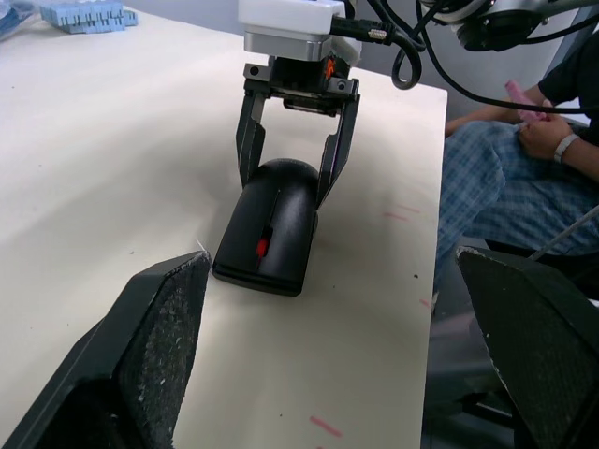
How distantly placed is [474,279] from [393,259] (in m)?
0.181

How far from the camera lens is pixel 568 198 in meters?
0.840

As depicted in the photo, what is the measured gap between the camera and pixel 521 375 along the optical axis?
0.245 ft

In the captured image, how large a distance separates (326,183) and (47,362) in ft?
0.631

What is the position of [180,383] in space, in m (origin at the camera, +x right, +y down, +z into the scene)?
(-0.026, 0.034, 0.078)

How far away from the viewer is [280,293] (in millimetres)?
223

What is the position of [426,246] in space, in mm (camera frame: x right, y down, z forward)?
(100, 18, 293)

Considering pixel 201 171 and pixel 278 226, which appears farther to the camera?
pixel 201 171

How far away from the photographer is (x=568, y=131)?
823mm

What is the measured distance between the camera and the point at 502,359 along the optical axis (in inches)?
3.20

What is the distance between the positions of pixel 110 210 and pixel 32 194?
0.205 feet

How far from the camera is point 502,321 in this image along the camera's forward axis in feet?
0.269

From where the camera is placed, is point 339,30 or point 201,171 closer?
point 339,30

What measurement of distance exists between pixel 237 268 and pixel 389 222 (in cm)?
15.0

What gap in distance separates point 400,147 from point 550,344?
0.400 m

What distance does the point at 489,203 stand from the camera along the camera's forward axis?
34.59 inches

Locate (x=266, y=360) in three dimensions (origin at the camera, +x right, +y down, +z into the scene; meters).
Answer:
(-0.018, 0.072, 0.193)

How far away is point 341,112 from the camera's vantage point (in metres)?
0.264

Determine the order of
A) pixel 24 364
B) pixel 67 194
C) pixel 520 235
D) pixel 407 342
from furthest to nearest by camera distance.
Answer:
1. pixel 520 235
2. pixel 67 194
3. pixel 407 342
4. pixel 24 364

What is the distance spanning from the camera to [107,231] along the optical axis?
252 mm

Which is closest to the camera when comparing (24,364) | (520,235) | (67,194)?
(24,364)

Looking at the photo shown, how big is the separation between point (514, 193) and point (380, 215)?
71.3cm

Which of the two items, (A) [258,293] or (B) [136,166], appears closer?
(A) [258,293]
